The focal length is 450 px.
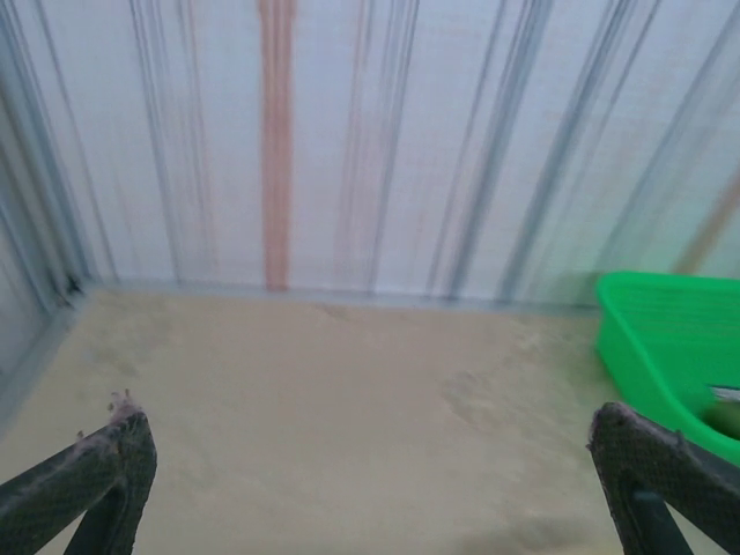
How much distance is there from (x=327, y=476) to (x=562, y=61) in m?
0.50

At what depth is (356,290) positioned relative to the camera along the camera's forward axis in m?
0.68

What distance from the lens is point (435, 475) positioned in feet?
1.47

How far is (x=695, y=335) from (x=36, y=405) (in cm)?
83.4

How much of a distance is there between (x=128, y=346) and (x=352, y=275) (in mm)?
302

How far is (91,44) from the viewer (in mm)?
459

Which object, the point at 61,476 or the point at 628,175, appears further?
the point at 628,175

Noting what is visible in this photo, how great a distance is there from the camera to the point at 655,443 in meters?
0.08

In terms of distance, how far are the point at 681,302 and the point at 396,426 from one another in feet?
1.44

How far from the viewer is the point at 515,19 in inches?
18.29

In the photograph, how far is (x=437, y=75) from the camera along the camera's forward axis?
496 mm

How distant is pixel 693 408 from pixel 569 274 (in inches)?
9.09

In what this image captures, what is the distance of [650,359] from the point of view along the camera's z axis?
0.47 m

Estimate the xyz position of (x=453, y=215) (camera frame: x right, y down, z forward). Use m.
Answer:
(0.119, -0.079, 0.607)

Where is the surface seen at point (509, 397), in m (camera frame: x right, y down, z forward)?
(0.172, 0.146, 0.536)

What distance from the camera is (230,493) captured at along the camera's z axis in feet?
1.35

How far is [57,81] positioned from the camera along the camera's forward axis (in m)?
0.48

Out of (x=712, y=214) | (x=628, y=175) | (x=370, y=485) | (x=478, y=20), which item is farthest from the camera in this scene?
(x=712, y=214)

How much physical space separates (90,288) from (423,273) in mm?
465

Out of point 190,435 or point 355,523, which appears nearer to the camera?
point 355,523

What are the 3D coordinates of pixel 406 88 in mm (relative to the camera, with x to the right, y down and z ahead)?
(46, -208, 502)

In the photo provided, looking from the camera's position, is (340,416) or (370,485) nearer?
(370,485)

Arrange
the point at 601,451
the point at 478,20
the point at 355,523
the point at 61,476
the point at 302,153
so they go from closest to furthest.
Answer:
1. the point at 61,476
2. the point at 601,451
3. the point at 355,523
4. the point at 478,20
5. the point at 302,153
